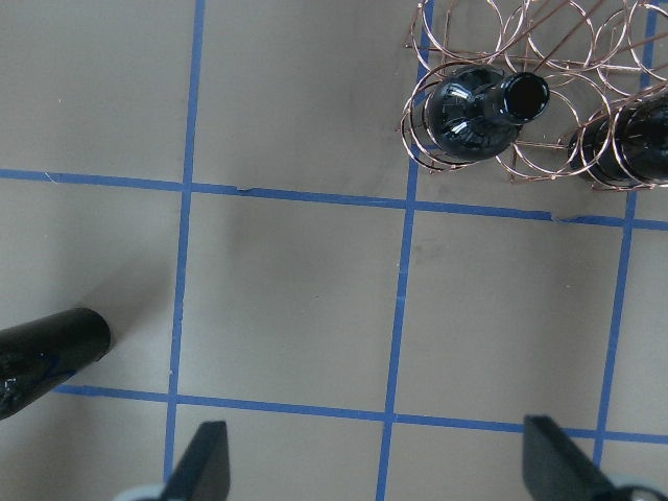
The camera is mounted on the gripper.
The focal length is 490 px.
From where the picture was taken, the spot at (x=594, y=193) is about 524 millimetres away.
The image puts the spot at (x=567, y=457) at a depth of 118 millimetres.
By my estimate, the spot at (x=426, y=118) is 395 millimetres from the camera.
In this image, the depth of the spot at (x=136, y=108) is roughly 525 millimetres.
The spot at (x=426, y=118) and the spot at (x=136, y=108) are 321 millimetres apart.
The estimated depth of the spot at (x=209, y=33) from the camera is 517 millimetres.
